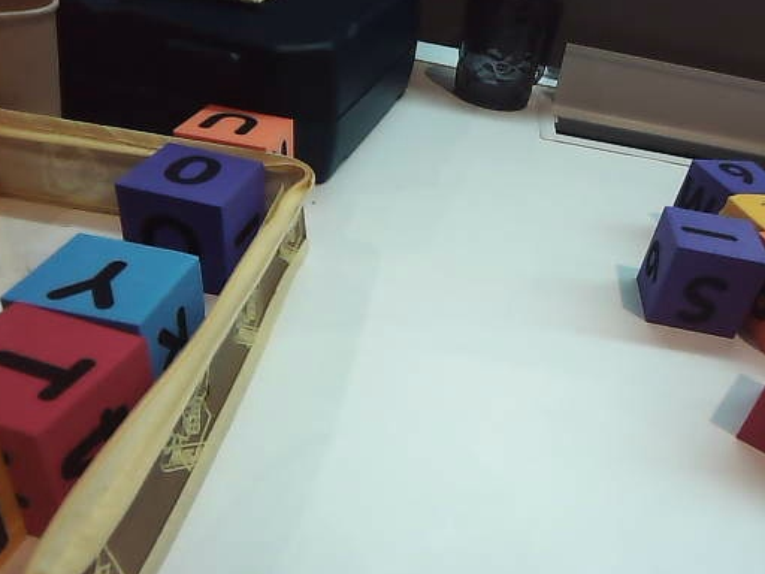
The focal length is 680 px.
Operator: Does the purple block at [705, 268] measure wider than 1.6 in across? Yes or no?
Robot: yes
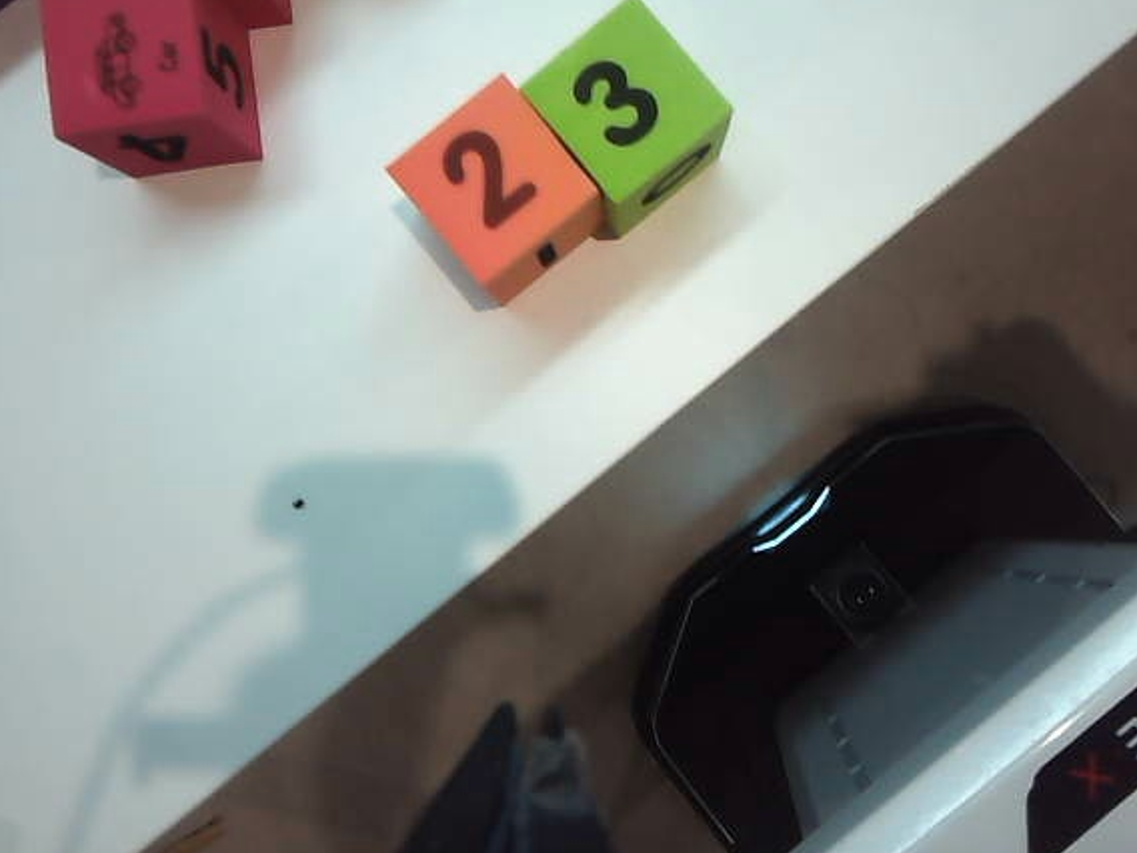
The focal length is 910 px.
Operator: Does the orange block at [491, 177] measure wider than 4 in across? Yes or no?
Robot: no
